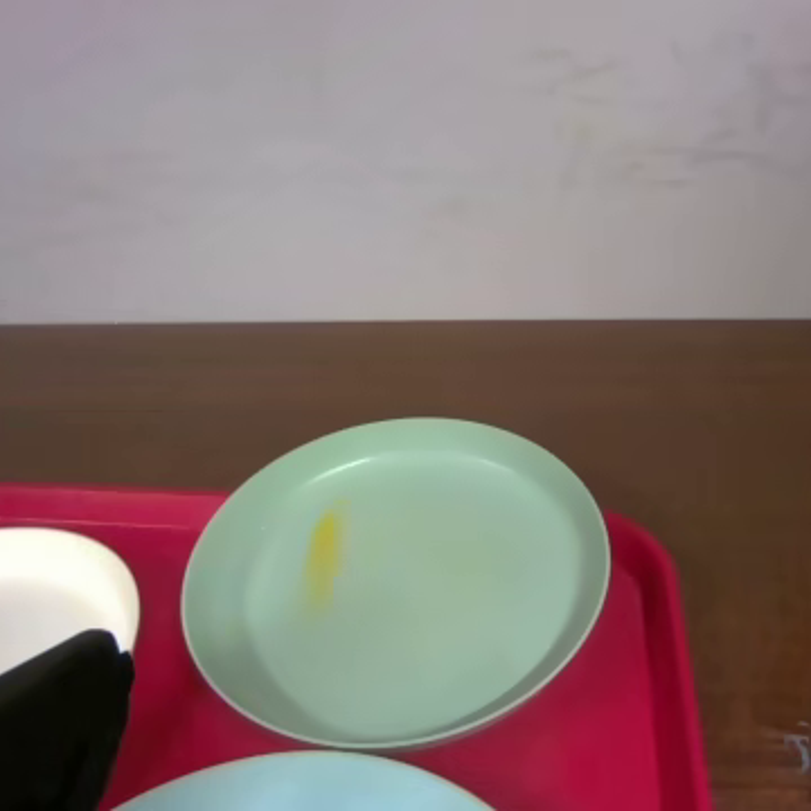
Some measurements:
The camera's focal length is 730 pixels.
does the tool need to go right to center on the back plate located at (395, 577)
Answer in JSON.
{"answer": false}
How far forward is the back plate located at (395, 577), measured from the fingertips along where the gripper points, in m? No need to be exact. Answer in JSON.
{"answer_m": 0.21}
